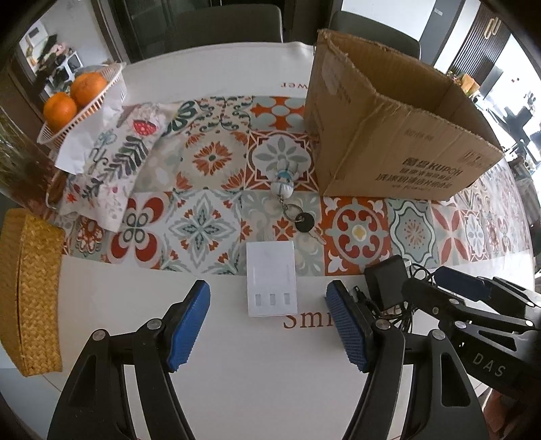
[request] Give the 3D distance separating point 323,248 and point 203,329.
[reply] About 158 mm apart.
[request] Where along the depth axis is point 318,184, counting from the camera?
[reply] It's about 242 mm away.
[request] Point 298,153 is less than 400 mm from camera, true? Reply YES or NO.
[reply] YES.
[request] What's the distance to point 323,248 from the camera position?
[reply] The depth is 226 mm.
